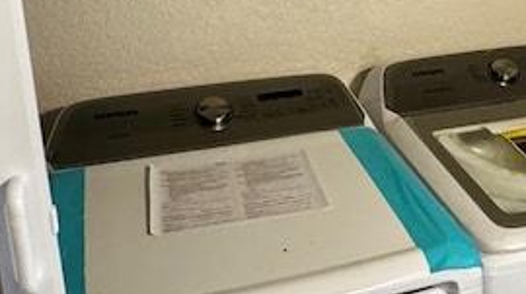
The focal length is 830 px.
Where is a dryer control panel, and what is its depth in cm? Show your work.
Pixel: (197, 117)
Endpoints: (45, 137), (353, 98)
Size in pixels = √((353 − 45)² + (137 − 98)²) = 310 px
Physical size ≈ 64.7 cm
Depth = focal length × physical size ÷ size in pixels = 830 × 64.7 ÷ 310 = 173.2 cm
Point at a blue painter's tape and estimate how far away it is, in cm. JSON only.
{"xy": [73, 248], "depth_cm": 131.5}
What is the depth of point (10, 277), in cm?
91.6
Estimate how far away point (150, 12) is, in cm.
184.2
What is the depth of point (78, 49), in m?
1.816
